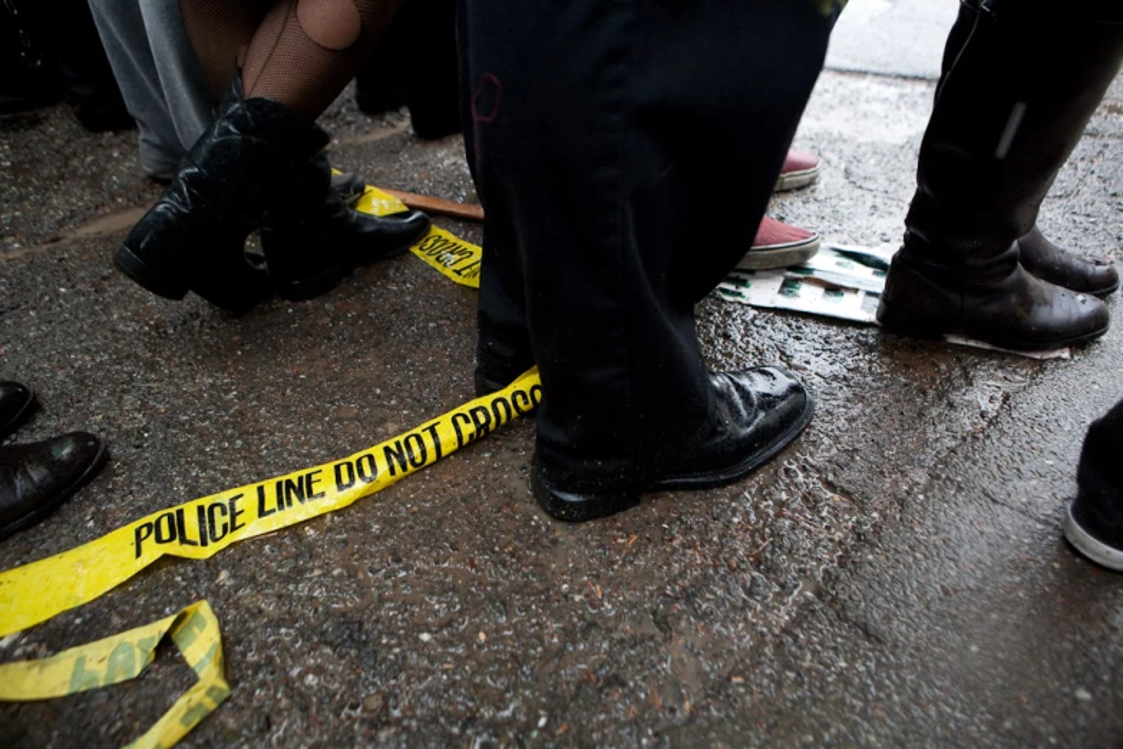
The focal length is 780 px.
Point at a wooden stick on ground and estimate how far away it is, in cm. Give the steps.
Pixel: (439, 205)
Endpoints: (380, 188), (482, 215)
Apparent span = √((482 - 380)² + (215 - 188)²) = 106 px
Physical span ≈ 17.1 cm
Depth = focal length · physical span / apparent span = 780 · 17.1 / 106 = 125.8 cm
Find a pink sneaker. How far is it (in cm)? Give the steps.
Pixel: (779, 246)
Endpoints: (737, 263), (819, 237)
Apparent span = √((819 - 737)² + (263 - 237)²) = 86 px
Physical span ≈ 11.8 cm
Depth = focal length · physical span / apparent span = 780 · 11.8 / 86 = 107.0 cm
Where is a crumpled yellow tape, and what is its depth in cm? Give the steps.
Pixel: (432, 243)
Endpoints: (363, 192), (478, 276)
Apparent span = √((478 - 363)² + (276 - 192)²) = 142 px
Physical span ≈ 21.2 cm
Depth = focal length · physical span / apparent span = 780 · 21.2 / 142 = 116.5 cm
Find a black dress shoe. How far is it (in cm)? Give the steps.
Pixel: (714, 459)
Endpoints: (551, 514), (809, 396)
Apparent span = √((809 - 551)² + (514 - 396)²) = 284 px
Physical span ≈ 28.4 cm
Depth = focal length · physical span / apparent span = 780 · 28.4 / 284 = 78.0 cm
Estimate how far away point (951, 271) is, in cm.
90.0
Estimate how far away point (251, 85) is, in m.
0.85
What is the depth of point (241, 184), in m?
0.86
